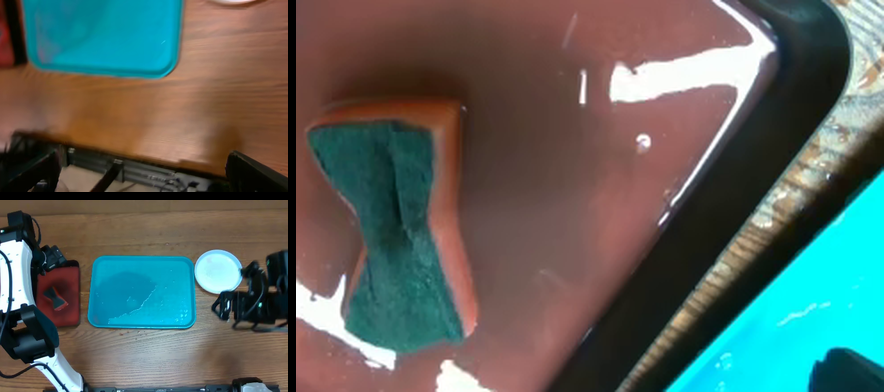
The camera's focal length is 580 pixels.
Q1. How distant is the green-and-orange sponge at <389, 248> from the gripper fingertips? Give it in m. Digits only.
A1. 0.083

